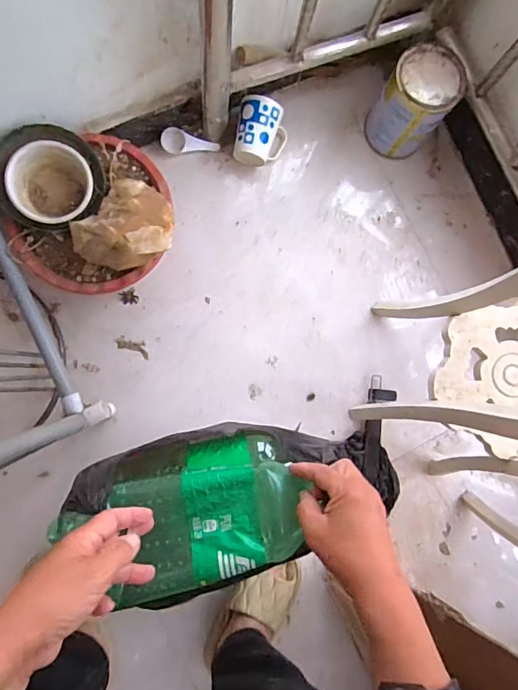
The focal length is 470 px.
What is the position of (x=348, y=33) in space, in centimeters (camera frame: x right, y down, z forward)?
(14.7, -51.0, 77.1)

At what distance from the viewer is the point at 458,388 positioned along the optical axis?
2.252 feet

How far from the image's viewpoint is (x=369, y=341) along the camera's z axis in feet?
3.031

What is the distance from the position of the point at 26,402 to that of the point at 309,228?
639mm

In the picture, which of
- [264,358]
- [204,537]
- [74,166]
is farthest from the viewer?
[264,358]

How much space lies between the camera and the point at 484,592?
0.923 m

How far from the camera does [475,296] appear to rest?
0.660 metres

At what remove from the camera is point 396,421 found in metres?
0.940

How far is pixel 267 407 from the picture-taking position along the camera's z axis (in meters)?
0.901

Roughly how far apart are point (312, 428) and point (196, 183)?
52.9 centimetres

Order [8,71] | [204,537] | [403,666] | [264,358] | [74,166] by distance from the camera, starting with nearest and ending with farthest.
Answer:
[403,666] → [204,537] → [8,71] → [74,166] → [264,358]

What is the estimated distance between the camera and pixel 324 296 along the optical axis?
915 millimetres

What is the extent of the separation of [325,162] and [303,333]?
343mm

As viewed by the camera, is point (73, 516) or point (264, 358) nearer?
point (73, 516)

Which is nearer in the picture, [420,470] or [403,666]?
[403,666]

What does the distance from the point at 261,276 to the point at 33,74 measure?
1.573 feet

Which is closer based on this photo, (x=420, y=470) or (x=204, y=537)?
(x=204, y=537)

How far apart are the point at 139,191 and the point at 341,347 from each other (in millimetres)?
463

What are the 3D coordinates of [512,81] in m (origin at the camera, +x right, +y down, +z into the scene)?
(0.409, -0.424, 0.758)

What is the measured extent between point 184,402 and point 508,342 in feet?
1.830

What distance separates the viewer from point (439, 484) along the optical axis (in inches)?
36.04

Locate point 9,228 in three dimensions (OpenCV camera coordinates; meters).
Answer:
(-0.388, -0.181, 0.733)

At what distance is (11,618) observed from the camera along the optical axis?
330 mm
